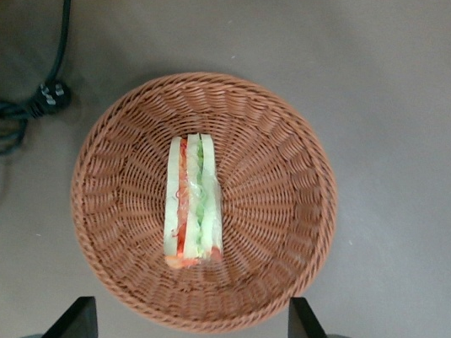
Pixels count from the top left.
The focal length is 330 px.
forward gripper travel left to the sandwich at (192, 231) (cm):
14.1
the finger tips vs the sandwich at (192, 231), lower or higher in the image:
lower
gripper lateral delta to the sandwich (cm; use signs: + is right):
-1.2
